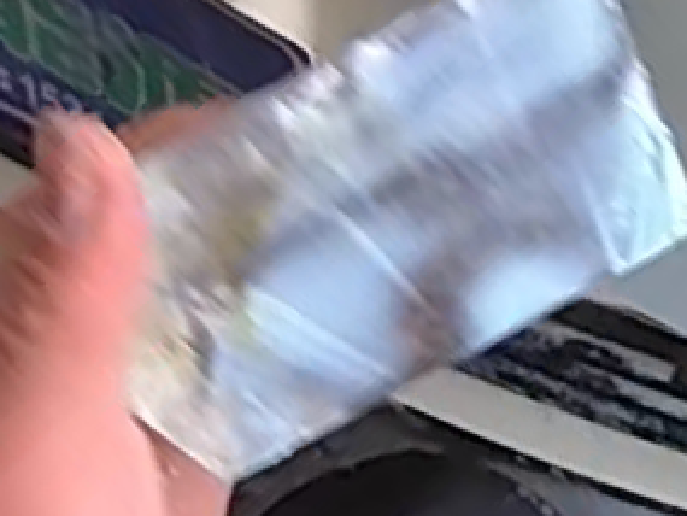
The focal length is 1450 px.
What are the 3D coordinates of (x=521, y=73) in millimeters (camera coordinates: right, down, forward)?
(34, -35, 276)

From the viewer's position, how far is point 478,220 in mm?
291

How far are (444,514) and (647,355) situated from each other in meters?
0.158

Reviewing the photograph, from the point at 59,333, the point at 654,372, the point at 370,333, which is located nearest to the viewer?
the point at 59,333

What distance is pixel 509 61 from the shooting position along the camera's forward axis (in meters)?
0.275

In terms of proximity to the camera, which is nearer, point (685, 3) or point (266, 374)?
point (266, 374)

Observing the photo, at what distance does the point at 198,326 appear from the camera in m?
0.292

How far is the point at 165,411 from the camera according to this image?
0.302 meters

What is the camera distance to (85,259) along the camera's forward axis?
0.854 feet

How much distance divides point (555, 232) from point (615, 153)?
21 millimetres

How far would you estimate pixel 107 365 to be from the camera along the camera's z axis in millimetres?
272

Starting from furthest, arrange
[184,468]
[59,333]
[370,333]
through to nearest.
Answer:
[184,468] > [370,333] > [59,333]

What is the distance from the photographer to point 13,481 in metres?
0.270

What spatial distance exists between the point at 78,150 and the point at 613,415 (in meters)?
0.367

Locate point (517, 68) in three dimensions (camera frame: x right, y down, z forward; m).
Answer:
(0.033, -0.036, 0.276)

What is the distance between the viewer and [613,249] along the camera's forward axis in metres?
0.300

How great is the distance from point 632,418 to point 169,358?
0.314 m

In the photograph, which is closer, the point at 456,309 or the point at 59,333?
the point at 59,333

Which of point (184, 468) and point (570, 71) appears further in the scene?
point (184, 468)

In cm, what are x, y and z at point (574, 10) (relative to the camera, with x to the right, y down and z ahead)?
(4.4, -4.7, 27.2)

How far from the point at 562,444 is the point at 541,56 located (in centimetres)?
35.0

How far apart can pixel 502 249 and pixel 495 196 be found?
0.013 meters

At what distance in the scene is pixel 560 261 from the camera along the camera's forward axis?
0.984 ft
